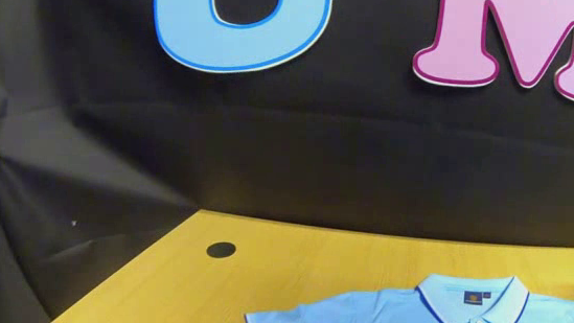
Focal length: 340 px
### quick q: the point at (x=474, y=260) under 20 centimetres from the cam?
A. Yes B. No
B. No

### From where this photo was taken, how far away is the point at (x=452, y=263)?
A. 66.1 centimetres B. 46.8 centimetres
B. 46.8 centimetres

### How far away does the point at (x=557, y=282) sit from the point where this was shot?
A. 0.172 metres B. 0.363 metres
B. 0.363 metres

